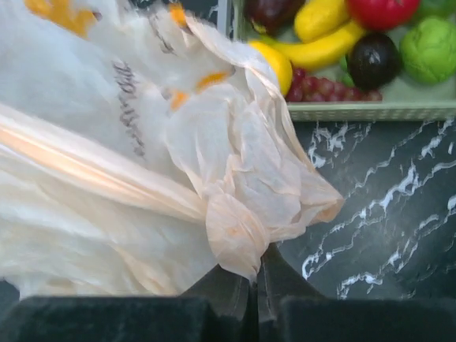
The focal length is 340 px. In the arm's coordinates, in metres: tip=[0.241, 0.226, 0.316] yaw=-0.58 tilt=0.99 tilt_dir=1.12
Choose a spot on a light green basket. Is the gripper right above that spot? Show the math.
Light green basket: at (439, 106)
Going straight down, the gripper lands at: (255, 236)
Gap right in the picture ≈ 0.149 m
Gap up in the picture ≈ 0.124 m
Picture right, in the arm's axes = (cos(yaw), sin(yaw)) = (cos(-0.58), sin(-0.58)) = (0.836, -0.548)
Picture up, in the arm's axes = (-sin(yaw), cos(yaw)) = (0.548, 0.836)
Move = gap right × picture right + gap up × picture up = 0.149 × (0.836, -0.548) + 0.124 × (0.548, 0.836) = (0.193, 0.022) m
Target = tip + move = (0.241, 0.226) + (0.193, 0.022) = (0.434, 0.248) m
Distance to move = √(0.193² + 0.022²) = 0.194 m
Lined up (within 0.02 m)? 0.194 ≥ 0.02, so no
